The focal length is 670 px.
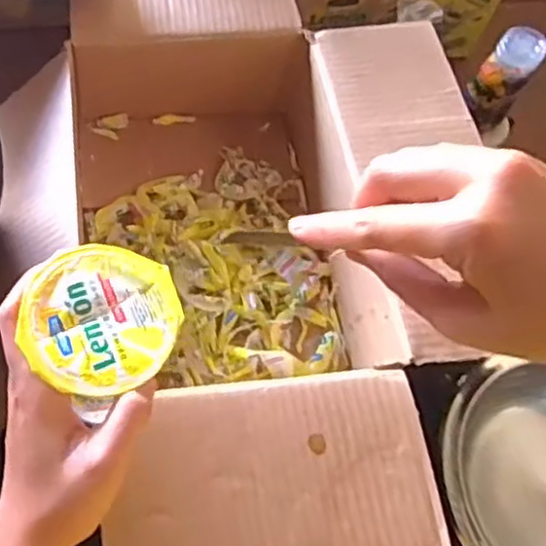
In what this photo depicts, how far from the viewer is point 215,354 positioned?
0.616 m

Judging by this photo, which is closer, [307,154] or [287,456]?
[287,456]

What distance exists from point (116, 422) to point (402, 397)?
0.904ft

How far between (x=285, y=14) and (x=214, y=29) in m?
0.072

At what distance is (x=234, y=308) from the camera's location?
0.632 meters

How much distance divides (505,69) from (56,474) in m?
0.570

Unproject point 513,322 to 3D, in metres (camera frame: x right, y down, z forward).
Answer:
(0.077, 0.014, 0.248)

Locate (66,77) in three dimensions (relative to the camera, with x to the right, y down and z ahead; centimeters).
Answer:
(-18.8, -17.9, 57.5)

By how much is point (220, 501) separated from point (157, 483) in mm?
44

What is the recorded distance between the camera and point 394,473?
0.505 meters

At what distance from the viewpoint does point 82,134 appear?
0.693m

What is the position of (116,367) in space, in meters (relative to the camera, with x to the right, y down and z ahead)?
(-0.071, 0.041, 0.299)

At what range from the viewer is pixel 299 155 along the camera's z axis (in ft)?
2.393

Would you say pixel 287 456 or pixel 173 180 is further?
pixel 173 180

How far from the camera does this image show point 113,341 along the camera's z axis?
0.305 metres

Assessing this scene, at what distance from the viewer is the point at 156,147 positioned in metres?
0.704

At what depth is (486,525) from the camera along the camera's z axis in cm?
61.4

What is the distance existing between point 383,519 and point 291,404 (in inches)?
3.60

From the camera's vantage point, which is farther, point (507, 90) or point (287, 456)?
point (507, 90)

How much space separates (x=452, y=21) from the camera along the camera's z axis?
2.556 ft

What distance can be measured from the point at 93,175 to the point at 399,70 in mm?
317
